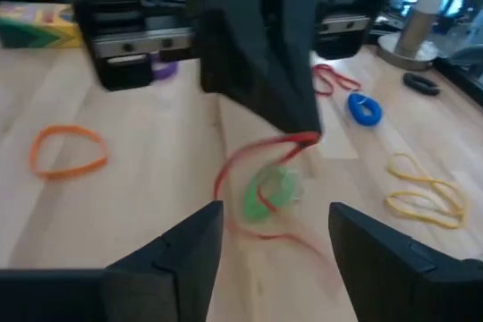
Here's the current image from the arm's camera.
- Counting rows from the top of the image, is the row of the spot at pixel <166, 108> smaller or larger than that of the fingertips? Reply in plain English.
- The row number is smaller for the spot at pixel <166, 108>.
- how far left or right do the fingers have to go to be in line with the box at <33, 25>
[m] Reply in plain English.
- Best guess: 0.267 meters to the left.
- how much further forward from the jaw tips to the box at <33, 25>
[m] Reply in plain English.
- I'd say 0.269 meters.
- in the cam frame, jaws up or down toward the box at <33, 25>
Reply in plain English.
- Up in the wrist-cam view.
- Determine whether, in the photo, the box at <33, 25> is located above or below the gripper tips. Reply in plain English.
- In the photo, the box at <33, 25> is above the gripper tips.
